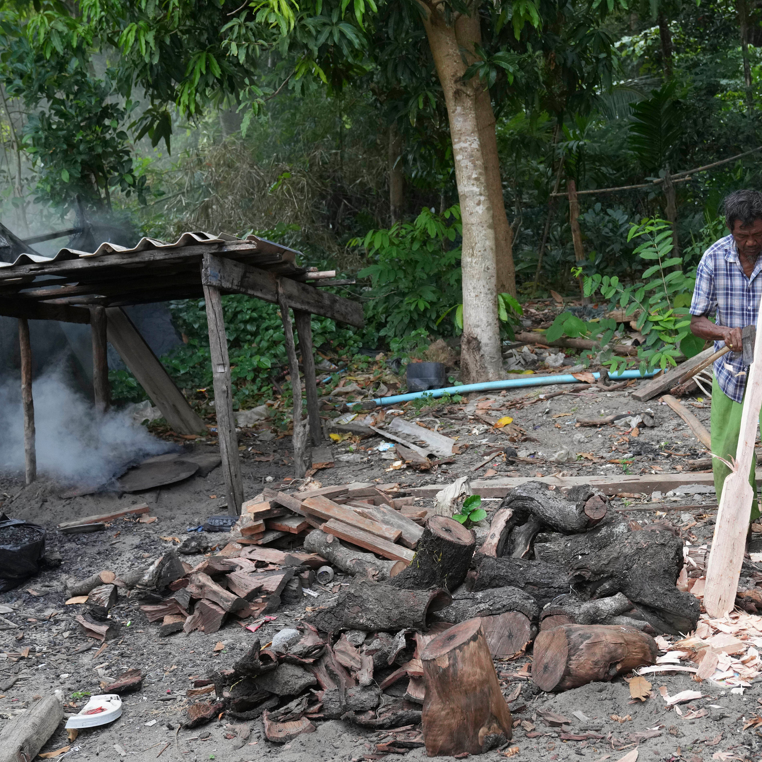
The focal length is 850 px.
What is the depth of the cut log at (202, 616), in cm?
440.2
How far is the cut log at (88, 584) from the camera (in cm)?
506.6
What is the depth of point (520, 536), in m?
4.582
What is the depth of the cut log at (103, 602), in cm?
466.8
